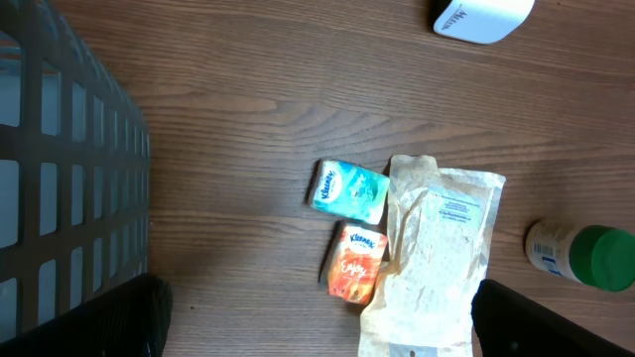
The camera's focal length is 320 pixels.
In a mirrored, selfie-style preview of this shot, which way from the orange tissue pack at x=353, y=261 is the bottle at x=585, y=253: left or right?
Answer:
left
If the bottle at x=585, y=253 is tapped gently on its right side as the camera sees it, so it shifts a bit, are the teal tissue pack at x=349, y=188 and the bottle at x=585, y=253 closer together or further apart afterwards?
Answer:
closer together
